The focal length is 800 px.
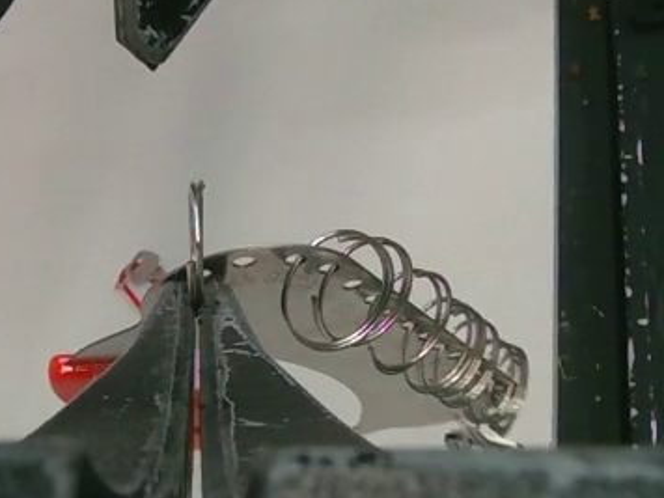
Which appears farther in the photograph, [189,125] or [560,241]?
[189,125]

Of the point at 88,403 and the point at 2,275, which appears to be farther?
the point at 2,275

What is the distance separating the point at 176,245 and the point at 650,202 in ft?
0.985

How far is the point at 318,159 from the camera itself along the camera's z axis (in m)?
0.552

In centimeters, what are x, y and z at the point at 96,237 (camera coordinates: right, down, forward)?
(-18.1, -0.8, 59.5)

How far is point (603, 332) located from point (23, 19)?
607 mm

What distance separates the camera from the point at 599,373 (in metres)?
0.436

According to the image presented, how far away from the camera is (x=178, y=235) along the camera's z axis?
0.567m

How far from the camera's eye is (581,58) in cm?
51.5

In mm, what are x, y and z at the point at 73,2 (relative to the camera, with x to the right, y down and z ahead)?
(-248, -237, 731)

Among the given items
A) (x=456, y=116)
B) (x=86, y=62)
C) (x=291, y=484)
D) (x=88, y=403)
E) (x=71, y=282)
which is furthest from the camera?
(x=86, y=62)

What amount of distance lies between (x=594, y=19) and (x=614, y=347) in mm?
214

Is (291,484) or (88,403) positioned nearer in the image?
(291,484)

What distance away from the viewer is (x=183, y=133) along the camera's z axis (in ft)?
1.995

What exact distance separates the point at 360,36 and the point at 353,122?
0.074m

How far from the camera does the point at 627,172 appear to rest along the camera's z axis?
0.467m

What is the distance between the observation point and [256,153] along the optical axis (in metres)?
0.574

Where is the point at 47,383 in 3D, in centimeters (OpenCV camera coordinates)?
(-20.8, 9.8, 56.5)

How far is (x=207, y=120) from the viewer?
1.978ft

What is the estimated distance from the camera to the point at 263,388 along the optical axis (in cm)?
9.4

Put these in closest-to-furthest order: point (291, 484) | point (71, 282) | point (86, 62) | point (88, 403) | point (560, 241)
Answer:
point (291, 484) → point (88, 403) → point (560, 241) → point (71, 282) → point (86, 62)

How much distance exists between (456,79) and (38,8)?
44.6cm

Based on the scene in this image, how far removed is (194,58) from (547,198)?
0.307 metres
